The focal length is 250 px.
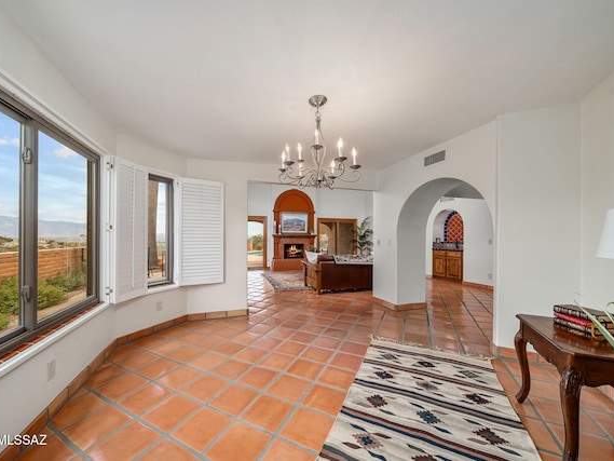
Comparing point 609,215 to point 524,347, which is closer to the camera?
point 609,215

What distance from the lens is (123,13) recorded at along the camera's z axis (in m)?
1.30

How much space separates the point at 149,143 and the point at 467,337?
15.3 feet

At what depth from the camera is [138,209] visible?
9.51 feet

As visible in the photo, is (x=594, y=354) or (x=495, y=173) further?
(x=495, y=173)

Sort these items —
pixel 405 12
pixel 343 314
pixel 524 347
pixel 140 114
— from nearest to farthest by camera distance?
pixel 405 12 → pixel 524 347 → pixel 140 114 → pixel 343 314

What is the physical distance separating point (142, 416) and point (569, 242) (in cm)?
386

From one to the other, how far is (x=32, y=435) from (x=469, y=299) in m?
6.18

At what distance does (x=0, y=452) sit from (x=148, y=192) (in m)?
2.59

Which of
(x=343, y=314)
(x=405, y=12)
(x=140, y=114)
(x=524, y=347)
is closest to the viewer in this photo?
(x=405, y=12)

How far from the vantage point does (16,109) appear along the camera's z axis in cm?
149

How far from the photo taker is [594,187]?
226cm

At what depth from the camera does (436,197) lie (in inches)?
166

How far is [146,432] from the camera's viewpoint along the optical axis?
1.61 m

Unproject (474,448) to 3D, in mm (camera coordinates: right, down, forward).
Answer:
(994, 1303, 1555)

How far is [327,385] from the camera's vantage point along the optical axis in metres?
2.16

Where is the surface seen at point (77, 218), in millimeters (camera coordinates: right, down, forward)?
(-2108, -109, 2233)

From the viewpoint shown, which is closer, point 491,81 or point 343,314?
point 491,81

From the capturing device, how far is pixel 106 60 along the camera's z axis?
1668mm

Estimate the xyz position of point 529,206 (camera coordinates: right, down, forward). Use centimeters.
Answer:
(218, -23, 258)

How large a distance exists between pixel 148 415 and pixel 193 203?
2565mm

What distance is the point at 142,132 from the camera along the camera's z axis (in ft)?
9.20

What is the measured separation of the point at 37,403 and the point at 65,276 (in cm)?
93
